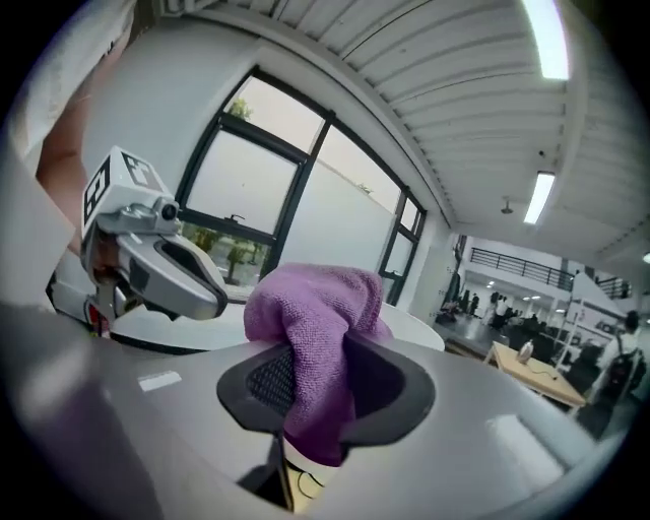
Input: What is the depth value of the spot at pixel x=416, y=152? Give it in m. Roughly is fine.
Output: ~1.63 m
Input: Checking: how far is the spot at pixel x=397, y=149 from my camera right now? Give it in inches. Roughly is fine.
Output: ~62 in
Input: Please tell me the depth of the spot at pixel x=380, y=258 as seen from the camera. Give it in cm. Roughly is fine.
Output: ~233 cm
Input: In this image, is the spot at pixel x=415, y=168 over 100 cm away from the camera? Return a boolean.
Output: true
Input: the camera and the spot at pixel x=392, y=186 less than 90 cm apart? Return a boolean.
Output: false
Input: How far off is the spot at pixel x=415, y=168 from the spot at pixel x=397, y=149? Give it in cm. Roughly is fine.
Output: ~49 cm
